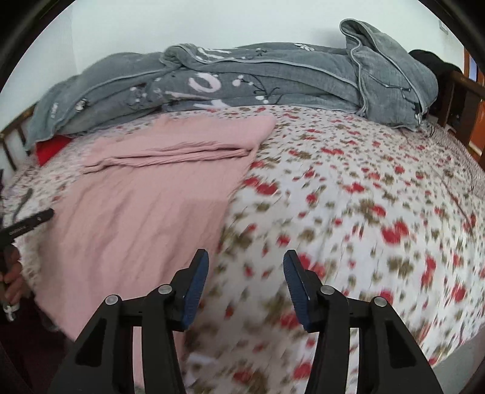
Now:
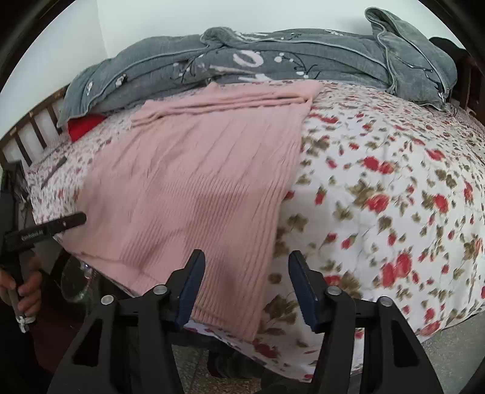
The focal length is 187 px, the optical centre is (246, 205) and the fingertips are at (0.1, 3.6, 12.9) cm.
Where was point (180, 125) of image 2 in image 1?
[122, 182]
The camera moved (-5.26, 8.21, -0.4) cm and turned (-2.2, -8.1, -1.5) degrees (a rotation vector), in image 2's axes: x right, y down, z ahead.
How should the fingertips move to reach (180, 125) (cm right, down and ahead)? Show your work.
Same point in image 1: (122, 182)
Lens distortion: too large to triangulate
Depth by eye ≈ 25.8 cm
Right of the camera ≈ -10.2 cm
Down from the camera ≈ -12.5 cm
Offset = (right, down, depth) − fingertips = (-10.2, -12.5, 25.8) − (0.1, 3.6, 12.9) = (-10.3, -16.1, 12.9) cm
If I closed now, would that point be between the fingertips? no
